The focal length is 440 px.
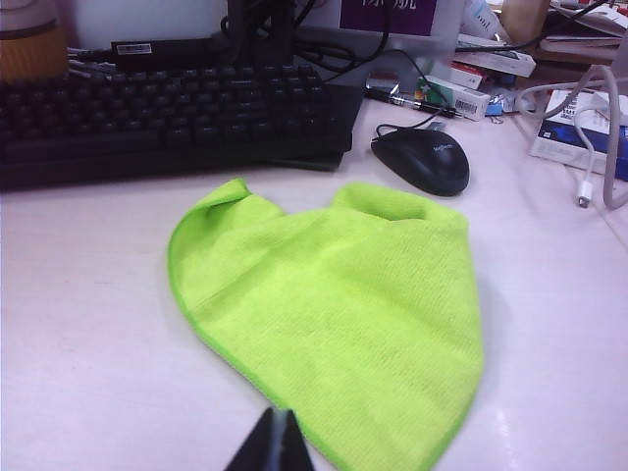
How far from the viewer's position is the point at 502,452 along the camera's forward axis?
215 mm

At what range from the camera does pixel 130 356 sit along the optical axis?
247 millimetres

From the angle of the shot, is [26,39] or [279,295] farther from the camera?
[26,39]

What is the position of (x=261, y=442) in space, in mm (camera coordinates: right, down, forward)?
(-11, 38, 84)

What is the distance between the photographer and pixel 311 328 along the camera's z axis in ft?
0.822

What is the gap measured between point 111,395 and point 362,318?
137mm

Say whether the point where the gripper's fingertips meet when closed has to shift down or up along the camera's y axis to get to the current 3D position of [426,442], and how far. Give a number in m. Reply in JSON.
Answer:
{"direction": "down", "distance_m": 0.058}

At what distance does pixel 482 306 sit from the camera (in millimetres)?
292

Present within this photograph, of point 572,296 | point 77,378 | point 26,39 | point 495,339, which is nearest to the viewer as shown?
point 77,378

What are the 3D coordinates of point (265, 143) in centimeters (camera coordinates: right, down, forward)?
(-5.0, -8.1, 38.8)

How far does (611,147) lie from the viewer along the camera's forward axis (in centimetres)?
35.5

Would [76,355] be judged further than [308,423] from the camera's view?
Yes

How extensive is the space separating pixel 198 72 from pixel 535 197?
0.349m

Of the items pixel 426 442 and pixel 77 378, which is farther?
pixel 77 378

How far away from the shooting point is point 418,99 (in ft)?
1.835

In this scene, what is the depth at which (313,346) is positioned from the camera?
242 mm

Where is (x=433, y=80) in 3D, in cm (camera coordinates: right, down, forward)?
(13.8, -19.4, 55.6)

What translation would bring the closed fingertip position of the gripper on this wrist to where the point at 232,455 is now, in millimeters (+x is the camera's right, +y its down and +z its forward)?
(-33, 64, 113)

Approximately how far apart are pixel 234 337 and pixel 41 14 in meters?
0.383

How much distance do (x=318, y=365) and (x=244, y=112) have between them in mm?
263

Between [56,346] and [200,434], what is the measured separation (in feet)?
0.336

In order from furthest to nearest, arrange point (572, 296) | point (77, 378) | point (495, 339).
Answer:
1. point (572, 296)
2. point (495, 339)
3. point (77, 378)

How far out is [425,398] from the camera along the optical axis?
0.224 meters

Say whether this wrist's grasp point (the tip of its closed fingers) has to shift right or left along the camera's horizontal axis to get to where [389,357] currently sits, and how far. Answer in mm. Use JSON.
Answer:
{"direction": "right", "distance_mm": 45}

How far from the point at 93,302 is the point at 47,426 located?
81 millimetres

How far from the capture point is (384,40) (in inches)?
21.07

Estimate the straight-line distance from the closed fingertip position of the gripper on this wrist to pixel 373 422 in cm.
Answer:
13.3
